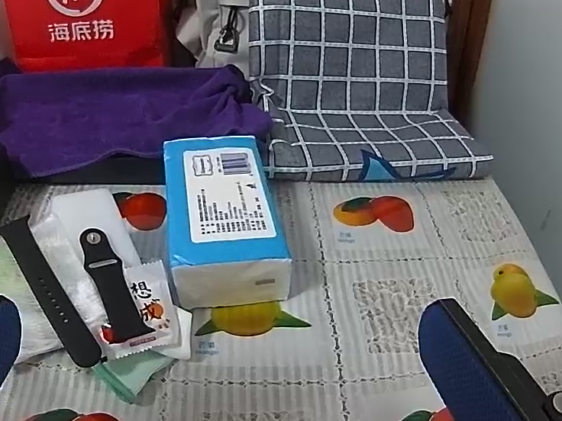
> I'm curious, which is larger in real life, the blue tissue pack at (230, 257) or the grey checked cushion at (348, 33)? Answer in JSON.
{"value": "grey checked cushion"}
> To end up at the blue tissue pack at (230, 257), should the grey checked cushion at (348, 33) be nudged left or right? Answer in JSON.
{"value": "left"}
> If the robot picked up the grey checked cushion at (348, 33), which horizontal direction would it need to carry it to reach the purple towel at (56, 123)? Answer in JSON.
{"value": "left"}
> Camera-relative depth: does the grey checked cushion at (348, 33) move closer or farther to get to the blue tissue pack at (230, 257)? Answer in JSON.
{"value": "closer"}
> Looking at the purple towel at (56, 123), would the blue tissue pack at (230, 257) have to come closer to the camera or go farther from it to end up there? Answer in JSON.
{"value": "farther"}
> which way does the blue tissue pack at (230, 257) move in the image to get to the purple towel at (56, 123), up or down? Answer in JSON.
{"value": "up"}
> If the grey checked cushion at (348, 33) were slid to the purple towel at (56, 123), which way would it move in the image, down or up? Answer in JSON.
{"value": "down"}
